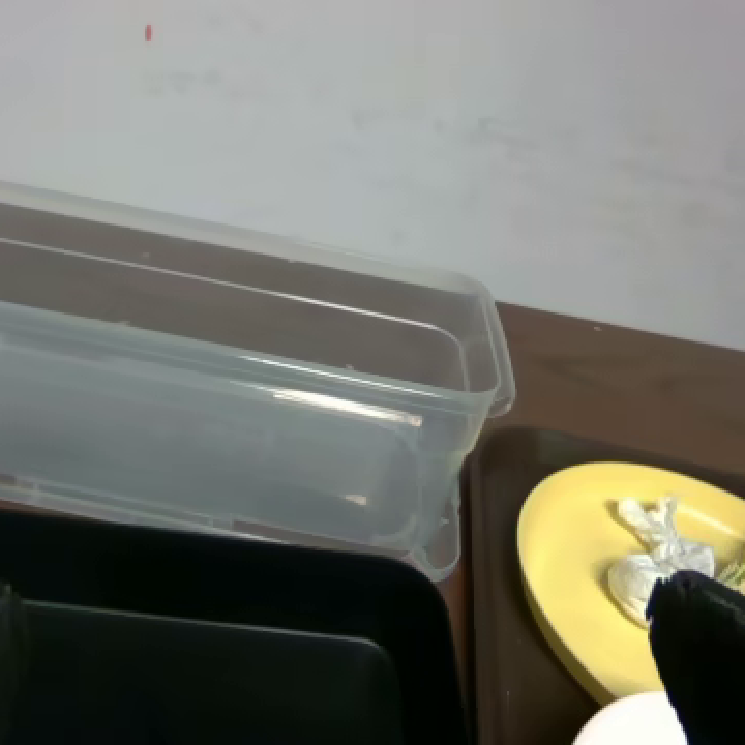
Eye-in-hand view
Question: After a vertical flip (top swapped with bottom), which half of the image would the part of the black tray seen at (216, 640) be in, left or right? Answer in JSON.
Answer: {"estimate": "left"}

Question: To slide the plate seen at (574, 539) to the horizontal centre of the photo, which way should it move, left or right? Answer in JSON.
Answer: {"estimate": "left"}

Question: If the robot kept only the left half of the image, would the part of the black tray seen at (216, 640) still be visible? Answer in JSON.
Answer: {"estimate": "yes"}

Question: Splitting the photo down the middle, which half would be safe to throw away if the part of the plate seen at (574, 539) is needed, left or right? Answer in JSON.
Answer: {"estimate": "left"}

